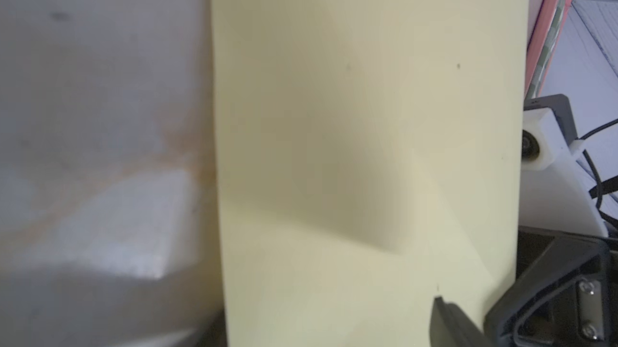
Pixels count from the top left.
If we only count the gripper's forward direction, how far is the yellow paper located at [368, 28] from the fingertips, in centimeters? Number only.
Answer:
2.9
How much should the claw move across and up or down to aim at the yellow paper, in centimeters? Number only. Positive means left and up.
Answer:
(-1.0, 7.1)
